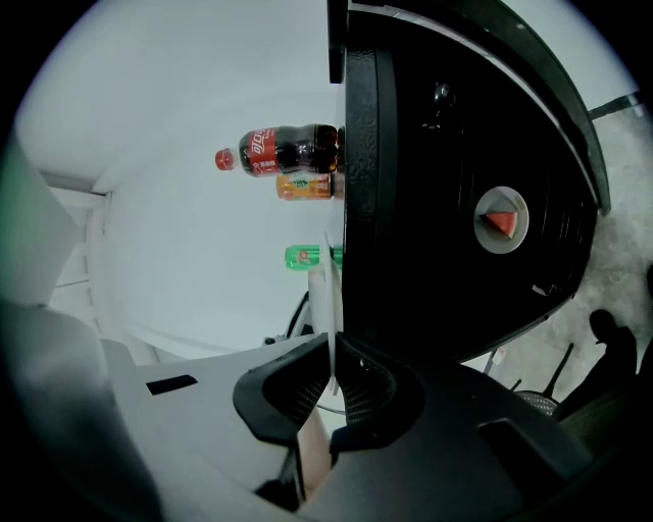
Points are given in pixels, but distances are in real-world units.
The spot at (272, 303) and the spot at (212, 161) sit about 23.5 in from each other.
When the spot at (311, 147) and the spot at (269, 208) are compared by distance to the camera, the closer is the spot at (311, 147).
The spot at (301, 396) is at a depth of 2.9 in.
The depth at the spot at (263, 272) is 19.9 in.
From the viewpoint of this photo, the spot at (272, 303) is 20.3 in away.
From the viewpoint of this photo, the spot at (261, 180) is 18.4 in away.
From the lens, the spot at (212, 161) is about 17.5 in away.
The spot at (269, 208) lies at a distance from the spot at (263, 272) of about 8.7 in.
